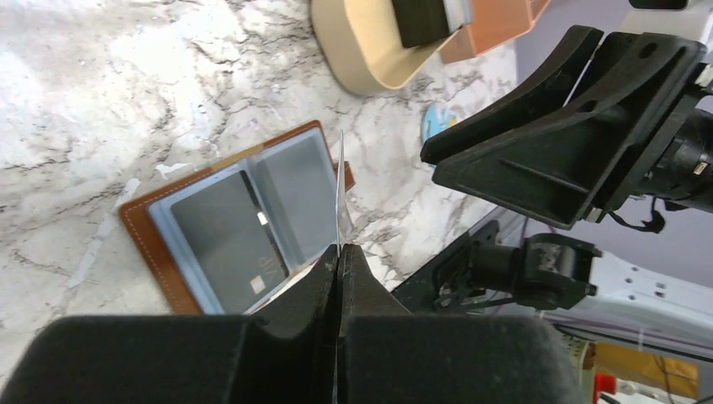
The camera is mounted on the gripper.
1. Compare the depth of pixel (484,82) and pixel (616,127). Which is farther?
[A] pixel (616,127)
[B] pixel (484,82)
B
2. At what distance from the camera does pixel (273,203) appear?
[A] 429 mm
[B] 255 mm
B
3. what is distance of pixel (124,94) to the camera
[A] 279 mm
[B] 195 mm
B
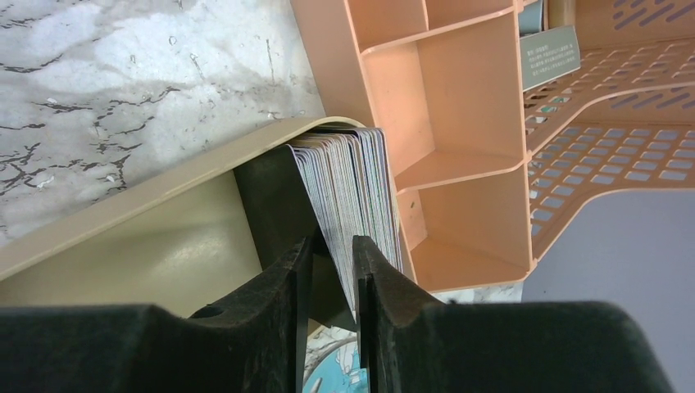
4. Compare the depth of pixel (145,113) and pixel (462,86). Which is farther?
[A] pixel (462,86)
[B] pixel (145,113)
A
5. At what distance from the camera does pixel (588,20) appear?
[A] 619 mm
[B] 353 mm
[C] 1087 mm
B
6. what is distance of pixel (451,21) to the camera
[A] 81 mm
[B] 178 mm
B
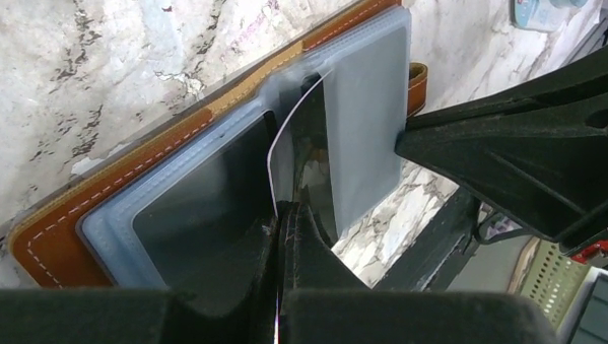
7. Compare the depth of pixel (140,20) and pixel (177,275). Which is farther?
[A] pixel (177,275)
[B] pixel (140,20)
A
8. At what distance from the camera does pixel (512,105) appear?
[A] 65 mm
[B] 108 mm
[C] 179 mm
C
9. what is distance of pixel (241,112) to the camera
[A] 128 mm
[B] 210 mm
A
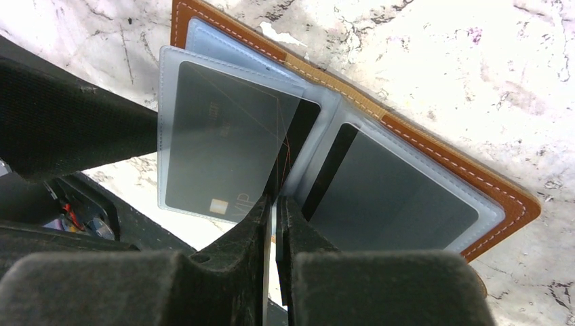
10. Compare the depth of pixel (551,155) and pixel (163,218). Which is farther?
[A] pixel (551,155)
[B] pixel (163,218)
B
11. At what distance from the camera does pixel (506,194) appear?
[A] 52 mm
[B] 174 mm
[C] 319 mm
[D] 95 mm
D
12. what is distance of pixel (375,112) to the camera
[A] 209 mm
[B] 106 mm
B
